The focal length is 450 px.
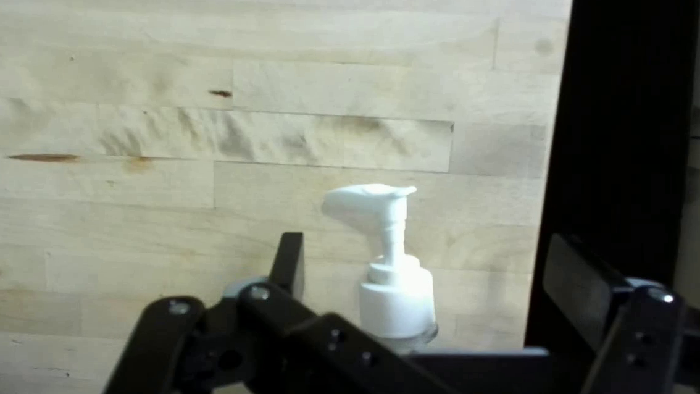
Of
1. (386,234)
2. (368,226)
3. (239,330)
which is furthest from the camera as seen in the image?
(368,226)

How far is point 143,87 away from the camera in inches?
8.06

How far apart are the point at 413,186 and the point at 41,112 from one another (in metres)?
0.176

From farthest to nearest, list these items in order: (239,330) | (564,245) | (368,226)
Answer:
(368,226) > (564,245) > (239,330)

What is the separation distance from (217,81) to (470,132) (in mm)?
118

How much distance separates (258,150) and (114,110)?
6.9cm

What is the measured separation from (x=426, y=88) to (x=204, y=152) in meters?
0.107

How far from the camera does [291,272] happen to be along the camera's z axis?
5.03 inches

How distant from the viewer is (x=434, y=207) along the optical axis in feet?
0.712

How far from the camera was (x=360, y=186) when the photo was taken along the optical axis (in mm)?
214

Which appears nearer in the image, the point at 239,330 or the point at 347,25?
the point at 239,330

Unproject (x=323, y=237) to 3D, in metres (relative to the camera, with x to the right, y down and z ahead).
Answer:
(-0.013, 0.020, 0.220)

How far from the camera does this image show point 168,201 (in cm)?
21.5

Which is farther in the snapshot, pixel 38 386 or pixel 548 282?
pixel 38 386

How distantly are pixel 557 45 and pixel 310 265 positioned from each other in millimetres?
152

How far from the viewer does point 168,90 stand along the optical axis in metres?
0.205

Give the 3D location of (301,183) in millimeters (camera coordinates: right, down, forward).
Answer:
(-23, -7, 214)

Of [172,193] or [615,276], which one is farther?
[172,193]

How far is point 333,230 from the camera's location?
0.718 feet

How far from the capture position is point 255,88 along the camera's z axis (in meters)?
0.205

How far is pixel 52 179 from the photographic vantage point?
0.696 feet

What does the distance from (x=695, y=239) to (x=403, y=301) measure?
0.651m

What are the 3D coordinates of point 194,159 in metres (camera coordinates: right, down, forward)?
(-0.073, -0.018, 0.211)
